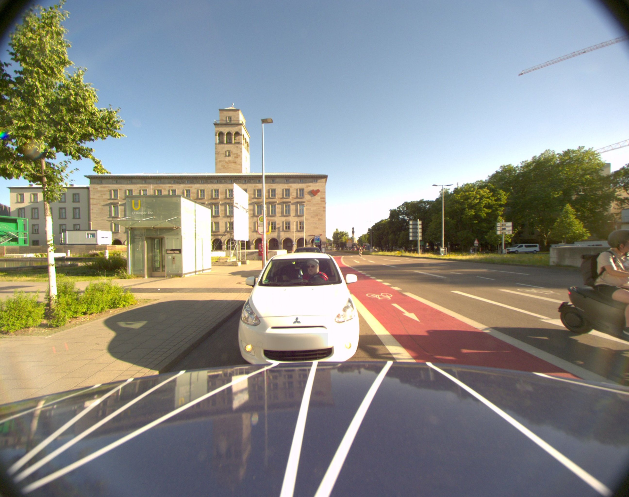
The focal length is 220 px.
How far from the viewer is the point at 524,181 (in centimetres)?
5743

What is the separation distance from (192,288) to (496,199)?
66.0 metres

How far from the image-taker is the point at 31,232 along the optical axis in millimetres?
47320

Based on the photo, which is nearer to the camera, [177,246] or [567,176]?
[177,246]

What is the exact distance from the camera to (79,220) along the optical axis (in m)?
58.3

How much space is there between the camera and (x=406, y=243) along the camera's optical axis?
7348 cm

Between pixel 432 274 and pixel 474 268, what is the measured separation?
13.9 feet

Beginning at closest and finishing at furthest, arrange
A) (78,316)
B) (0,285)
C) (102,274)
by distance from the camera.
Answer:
(78,316) < (0,285) < (102,274)

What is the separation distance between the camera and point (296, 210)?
2202 inches

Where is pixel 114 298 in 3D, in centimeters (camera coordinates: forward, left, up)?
(600, 546, -129)

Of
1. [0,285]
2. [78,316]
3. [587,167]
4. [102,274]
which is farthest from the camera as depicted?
[587,167]

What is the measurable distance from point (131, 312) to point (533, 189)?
74941 millimetres

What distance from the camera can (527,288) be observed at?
798 cm

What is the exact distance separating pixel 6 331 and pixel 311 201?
5413 cm

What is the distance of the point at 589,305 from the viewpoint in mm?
3269

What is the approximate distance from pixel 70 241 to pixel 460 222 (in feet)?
284

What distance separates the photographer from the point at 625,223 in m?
42.6

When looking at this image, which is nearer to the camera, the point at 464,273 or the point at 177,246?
the point at 177,246

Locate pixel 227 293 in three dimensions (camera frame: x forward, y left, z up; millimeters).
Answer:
(7995, 3209, -1525)

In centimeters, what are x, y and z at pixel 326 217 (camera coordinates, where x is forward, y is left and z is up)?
(5599, -281, 846)

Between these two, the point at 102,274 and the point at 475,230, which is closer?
the point at 102,274

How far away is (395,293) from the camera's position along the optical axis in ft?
26.0

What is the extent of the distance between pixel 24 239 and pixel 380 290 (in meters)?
77.1
